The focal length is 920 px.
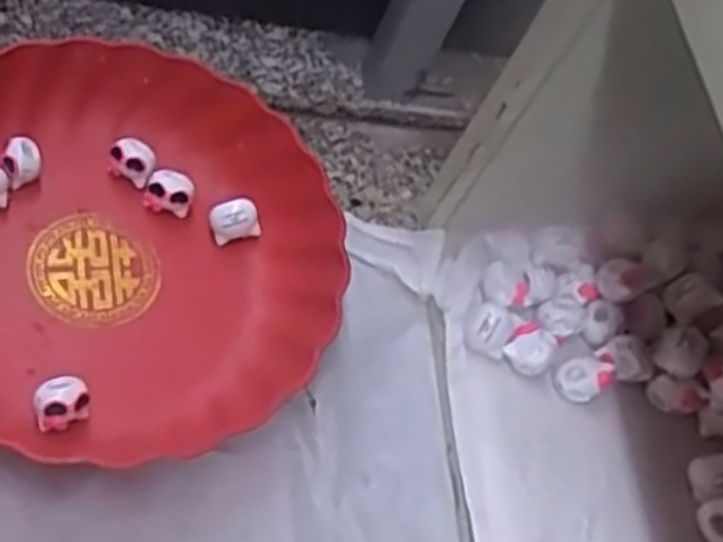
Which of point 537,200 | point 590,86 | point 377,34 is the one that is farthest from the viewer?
point 377,34

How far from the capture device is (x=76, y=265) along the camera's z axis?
0.475 meters

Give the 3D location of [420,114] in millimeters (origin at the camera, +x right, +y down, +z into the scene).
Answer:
(33, -101, 617)

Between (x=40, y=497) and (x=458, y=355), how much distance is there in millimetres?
225

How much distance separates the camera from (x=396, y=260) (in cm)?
53.3

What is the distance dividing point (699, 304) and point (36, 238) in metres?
0.346

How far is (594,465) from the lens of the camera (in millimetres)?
491

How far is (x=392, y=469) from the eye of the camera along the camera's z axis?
1.555 ft

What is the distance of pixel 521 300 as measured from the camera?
20.04 inches

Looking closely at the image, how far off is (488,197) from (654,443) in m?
0.148

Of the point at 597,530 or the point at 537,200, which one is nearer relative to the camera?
the point at 597,530

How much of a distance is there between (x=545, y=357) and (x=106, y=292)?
22.5 cm

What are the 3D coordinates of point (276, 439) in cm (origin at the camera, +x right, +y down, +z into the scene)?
(-4.3, 8.1, 44.5)

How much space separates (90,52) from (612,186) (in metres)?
0.290

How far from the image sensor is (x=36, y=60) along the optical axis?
0.495m

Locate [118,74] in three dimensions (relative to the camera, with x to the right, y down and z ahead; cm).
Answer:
(-13.9, -11.3, 51.3)

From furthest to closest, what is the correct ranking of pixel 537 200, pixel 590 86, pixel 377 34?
pixel 377 34 → pixel 537 200 → pixel 590 86

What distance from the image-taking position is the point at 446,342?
505 millimetres

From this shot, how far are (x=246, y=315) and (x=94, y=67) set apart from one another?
169 millimetres

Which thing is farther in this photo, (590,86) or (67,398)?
(590,86)

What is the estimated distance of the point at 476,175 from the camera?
50.9cm

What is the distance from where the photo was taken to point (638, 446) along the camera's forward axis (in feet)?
1.661

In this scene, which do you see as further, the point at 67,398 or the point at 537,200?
the point at 537,200
